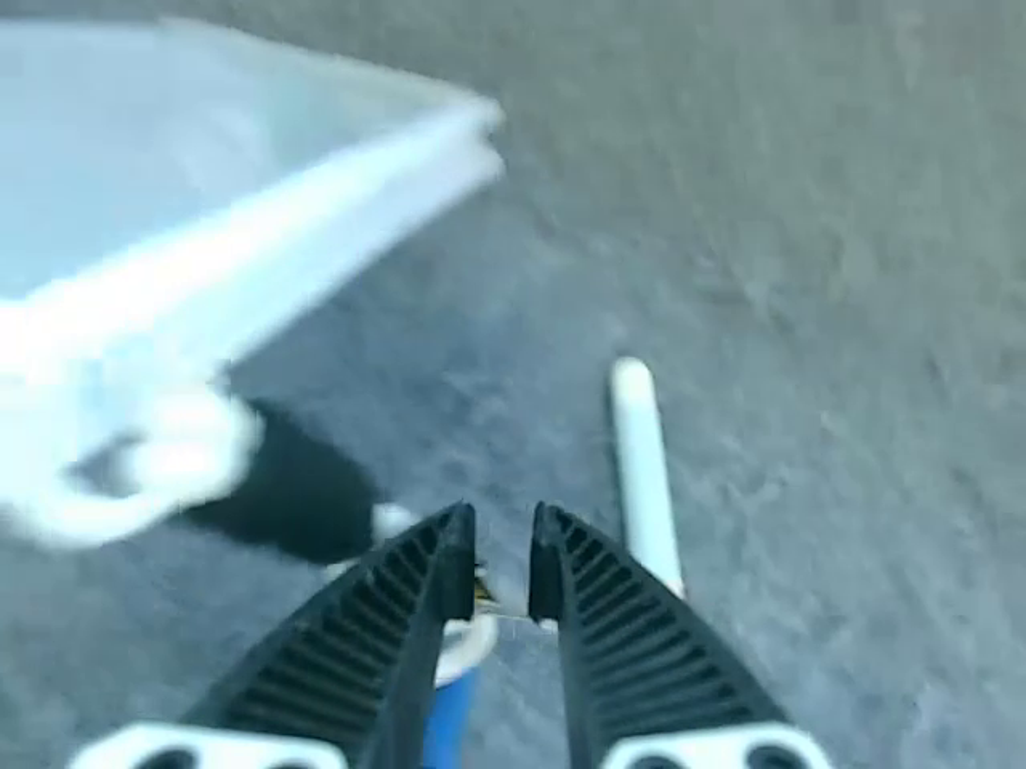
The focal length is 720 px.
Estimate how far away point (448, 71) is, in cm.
26.5
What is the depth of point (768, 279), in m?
0.23
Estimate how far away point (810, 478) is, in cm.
20.6
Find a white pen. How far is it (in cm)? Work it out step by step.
Location: (645, 463)
Edge pixels: (617, 482), (666, 476)
Size in pixels = √((666 - 617)² + (482 - 476)²) = 49 px
Actual size ≈ 1.4 cm
Distance = focal length · actual size / size in pixels = 720 · 1.4 / 49 = 20.6 cm
